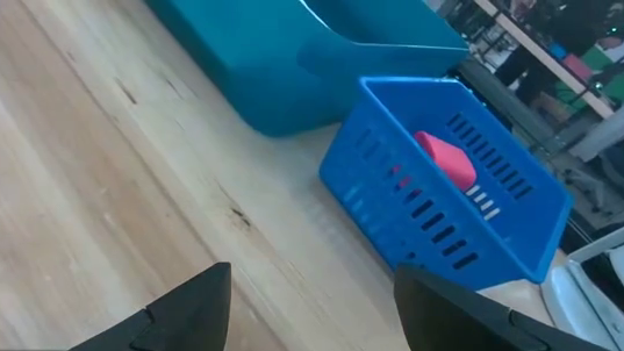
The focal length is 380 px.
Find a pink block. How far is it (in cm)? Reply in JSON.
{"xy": [449, 156], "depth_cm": 23.9}
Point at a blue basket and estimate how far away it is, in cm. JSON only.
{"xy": [480, 234], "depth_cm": 15.1}
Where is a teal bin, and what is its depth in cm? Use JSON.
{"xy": [284, 64], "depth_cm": 17.8}
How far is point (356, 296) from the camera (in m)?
0.173
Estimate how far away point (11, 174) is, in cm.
12.2
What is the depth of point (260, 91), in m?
0.194
